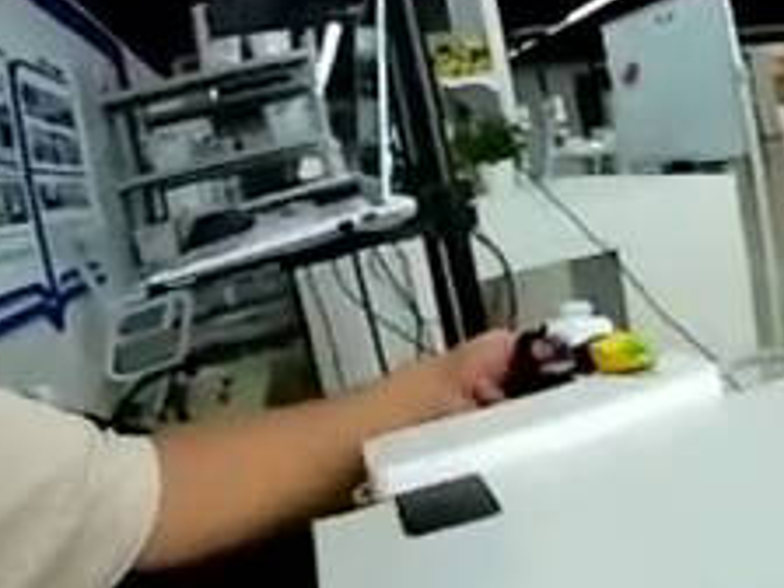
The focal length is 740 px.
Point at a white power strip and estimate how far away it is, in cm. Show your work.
Position in the image: (600, 407)
Endpoints: (368, 474), (718, 372)
Size in pixels = sqrt((718 - 368)**2 + (474 - 372)**2) = 365 px
Physical size ~ 22.7 cm
Distance from the camera = focal length * physical size / size in pixels = 740 * 22.7 / 365 = 46.0 cm
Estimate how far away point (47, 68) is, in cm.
324.9
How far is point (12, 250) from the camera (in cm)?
250.2
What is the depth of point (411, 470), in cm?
41.2
